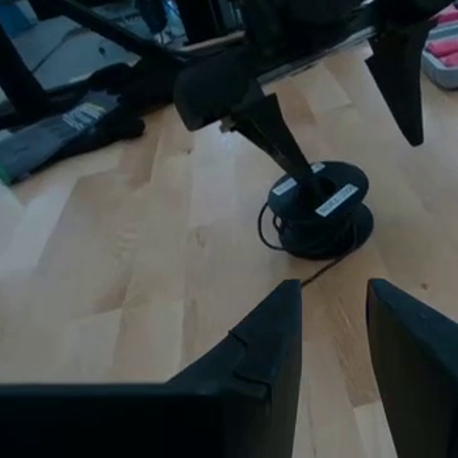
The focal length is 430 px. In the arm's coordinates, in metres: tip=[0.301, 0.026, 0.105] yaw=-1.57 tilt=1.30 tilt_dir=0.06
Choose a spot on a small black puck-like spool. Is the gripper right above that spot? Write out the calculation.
Small black puck-like spool: at (323, 223)
Spot straight below the gripper: below the picture
Gap right in the picture ≈ -0.010 m
Gap up in the picture ≈ 0.135 m
Picture right, in the arm's axes = (cos(yaw), sin(yaw)) = (cos(-1.57), sin(-1.57)) = (0.001, -1.000)
Picture up, in the arm's axes = (-sin(yaw), cos(yaw)) = (1.000, 0.001)
Move = gap right × picture right + gap up × picture up = -0.010 × (0.001, -1.000) + 0.135 × (1.000, 0.001) = (0.135, 0.010) m
New position = tip + move = (0.301, 0.026) + (0.135, 0.010) = (0.436, 0.036) m
Distance to move = √(0.135² + 0.010²) = 0.135 m
Lined up (within 0.02 m)? 0.135 ≥ 0.02, so no
